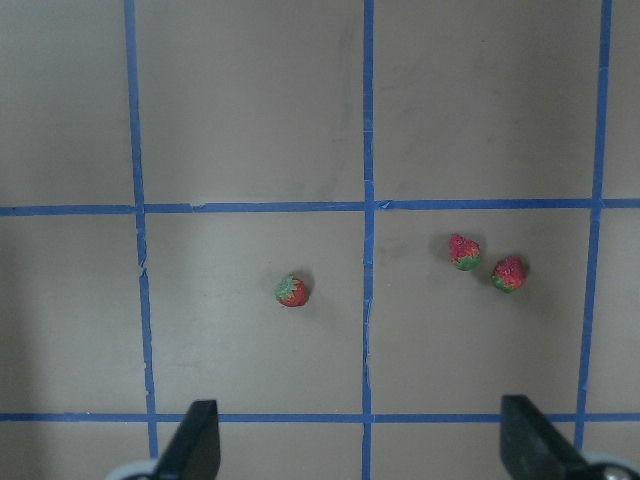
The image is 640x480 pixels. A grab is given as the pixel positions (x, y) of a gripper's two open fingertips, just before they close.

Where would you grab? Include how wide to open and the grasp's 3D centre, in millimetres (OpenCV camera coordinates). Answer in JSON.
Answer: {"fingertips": [[447, 273], [474, 230]], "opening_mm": 52, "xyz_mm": [144, 11, 479]}

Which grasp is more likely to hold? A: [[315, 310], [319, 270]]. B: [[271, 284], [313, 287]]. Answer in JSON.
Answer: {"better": "B", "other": "misses"}

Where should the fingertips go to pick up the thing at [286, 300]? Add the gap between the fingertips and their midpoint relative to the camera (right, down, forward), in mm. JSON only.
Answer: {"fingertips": [[268, 281], [317, 299]], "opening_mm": 55, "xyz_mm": [-30, 51, 490]}

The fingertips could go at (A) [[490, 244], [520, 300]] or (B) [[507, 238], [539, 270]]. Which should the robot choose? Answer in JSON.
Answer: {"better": "A", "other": "slips"}

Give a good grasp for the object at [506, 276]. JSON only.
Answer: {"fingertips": [[491, 255], [519, 290]]}

